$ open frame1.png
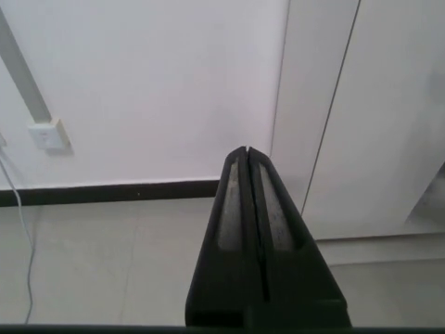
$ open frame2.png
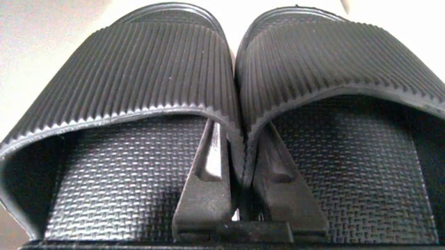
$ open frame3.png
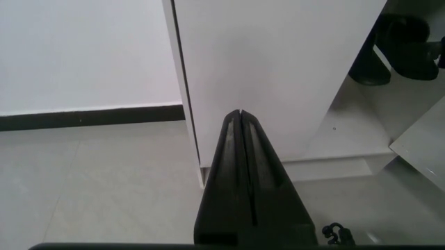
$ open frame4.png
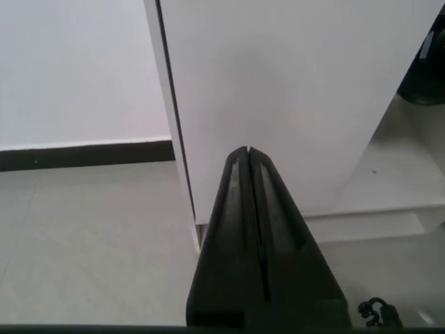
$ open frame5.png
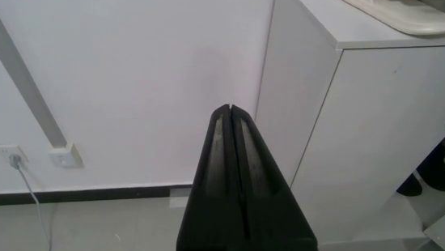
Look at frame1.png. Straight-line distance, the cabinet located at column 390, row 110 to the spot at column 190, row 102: 361mm.
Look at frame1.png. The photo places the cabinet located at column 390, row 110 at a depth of 385mm.
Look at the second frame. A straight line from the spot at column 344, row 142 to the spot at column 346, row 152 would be 7mm long.
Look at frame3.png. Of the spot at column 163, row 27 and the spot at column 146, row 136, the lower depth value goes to the spot at column 163, row 27.
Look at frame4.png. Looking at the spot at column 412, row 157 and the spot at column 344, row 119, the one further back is the spot at column 412, row 157.
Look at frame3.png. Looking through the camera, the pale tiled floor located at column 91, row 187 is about 527mm away.
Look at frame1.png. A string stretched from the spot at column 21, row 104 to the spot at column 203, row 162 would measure 383mm.
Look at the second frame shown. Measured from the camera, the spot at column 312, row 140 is 138mm away.
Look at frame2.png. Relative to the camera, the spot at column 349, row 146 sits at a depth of 136mm.
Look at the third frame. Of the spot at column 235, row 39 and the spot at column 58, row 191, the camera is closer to the spot at column 235, row 39.
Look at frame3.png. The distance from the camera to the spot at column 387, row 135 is 459mm.
